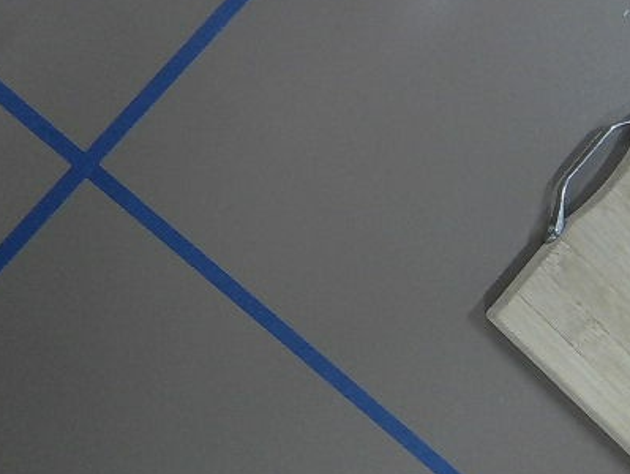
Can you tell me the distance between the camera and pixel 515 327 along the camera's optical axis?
17.45 inches

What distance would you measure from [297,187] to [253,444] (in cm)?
15.3

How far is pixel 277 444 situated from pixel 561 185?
238 mm

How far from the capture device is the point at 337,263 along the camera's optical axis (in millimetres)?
439

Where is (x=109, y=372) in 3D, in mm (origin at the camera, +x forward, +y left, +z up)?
(413, 116, -76)

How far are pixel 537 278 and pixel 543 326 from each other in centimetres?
2.9

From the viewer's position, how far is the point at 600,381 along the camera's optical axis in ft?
1.487

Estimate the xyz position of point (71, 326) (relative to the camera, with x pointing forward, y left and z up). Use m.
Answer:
(0.410, 0.136, -0.050)

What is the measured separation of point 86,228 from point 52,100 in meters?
0.074

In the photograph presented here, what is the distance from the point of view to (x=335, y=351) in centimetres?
43.7

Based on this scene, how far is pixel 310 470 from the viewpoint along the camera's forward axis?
0.432 meters

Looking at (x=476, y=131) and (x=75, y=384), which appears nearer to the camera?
(x=75, y=384)

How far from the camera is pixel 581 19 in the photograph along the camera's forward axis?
0.474 m

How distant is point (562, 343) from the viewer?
17.68 inches

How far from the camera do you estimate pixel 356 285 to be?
441mm

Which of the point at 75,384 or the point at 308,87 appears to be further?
the point at 308,87

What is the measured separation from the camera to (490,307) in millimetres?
454

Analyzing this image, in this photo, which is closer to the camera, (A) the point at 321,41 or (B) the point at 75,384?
(B) the point at 75,384

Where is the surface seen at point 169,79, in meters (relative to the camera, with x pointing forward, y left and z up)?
(0.425, 0.084, 0.091)

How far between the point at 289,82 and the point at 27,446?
0.254 meters

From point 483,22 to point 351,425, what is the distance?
262mm
